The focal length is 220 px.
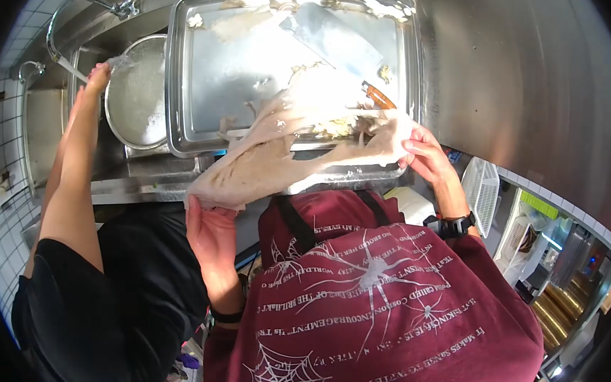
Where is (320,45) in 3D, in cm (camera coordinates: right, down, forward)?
(3.2, -31.9, 40.5)

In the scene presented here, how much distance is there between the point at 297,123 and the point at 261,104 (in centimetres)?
8.8

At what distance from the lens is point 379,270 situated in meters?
0.251

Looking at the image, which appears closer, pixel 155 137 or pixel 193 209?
pixel 193 209

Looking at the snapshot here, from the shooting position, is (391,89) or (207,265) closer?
(207,265)

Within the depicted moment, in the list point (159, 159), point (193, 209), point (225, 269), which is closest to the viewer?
point (193, 209)

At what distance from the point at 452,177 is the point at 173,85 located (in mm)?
594

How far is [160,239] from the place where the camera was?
1.184 ft

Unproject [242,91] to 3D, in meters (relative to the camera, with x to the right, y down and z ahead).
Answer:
(-0.134, -0.207, 0.414)

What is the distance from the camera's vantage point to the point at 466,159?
3.587 ft

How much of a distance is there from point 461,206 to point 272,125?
16.15 inches

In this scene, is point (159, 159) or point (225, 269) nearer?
point (225, 269)

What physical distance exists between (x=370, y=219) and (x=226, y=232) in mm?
259

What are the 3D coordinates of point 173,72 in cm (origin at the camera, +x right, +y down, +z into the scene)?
(-28.6, -24.9, 35.6)

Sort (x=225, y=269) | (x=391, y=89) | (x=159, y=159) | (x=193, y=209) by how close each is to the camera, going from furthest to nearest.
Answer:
(x=159, y=159) → (x=391, y=89) → (x=225, y=269) → (x=193, y=209)

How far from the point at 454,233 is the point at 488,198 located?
1233 mm

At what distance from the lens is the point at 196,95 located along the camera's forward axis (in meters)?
0.402

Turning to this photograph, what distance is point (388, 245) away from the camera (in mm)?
281

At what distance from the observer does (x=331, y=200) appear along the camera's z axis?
0.431m

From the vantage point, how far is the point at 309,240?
1.236 ft

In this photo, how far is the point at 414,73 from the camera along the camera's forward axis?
1.417 feet

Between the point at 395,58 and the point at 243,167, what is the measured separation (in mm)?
437

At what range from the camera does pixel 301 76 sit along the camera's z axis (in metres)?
0.419
